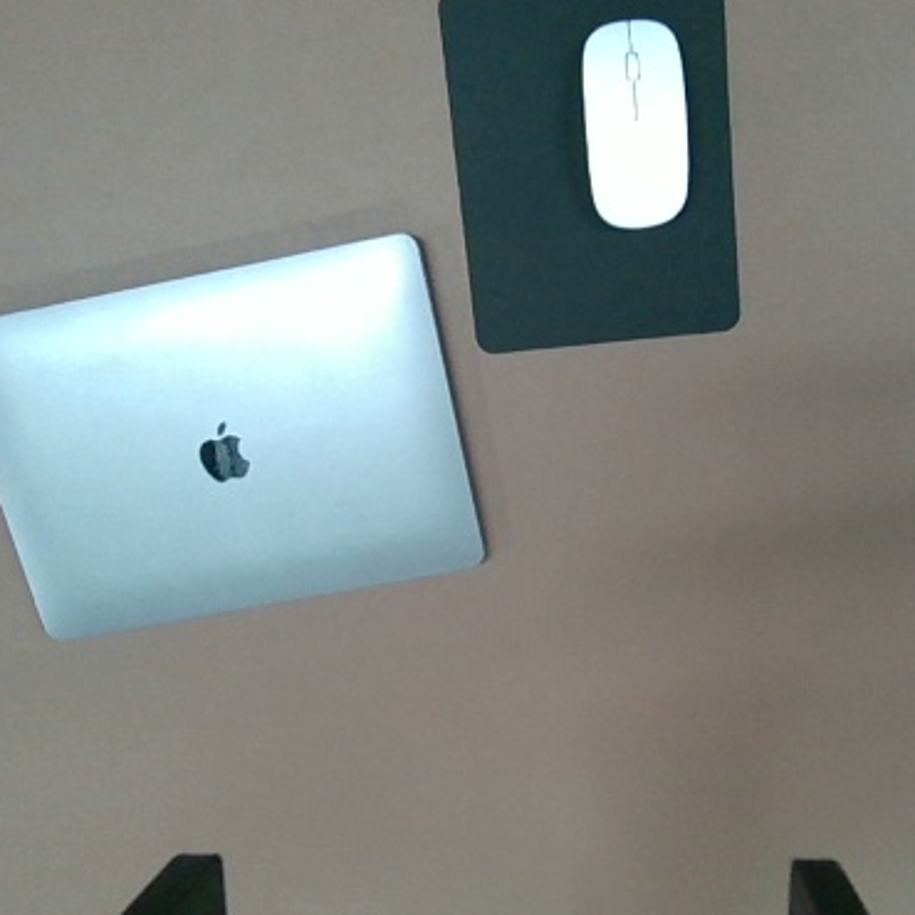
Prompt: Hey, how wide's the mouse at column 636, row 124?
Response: Approximately 6.0 cm.

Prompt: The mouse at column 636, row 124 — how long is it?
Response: I'd put the mouse at column 636, row 124 at 11.3 cm.

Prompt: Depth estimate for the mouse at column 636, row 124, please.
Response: Around 54.5 cm.

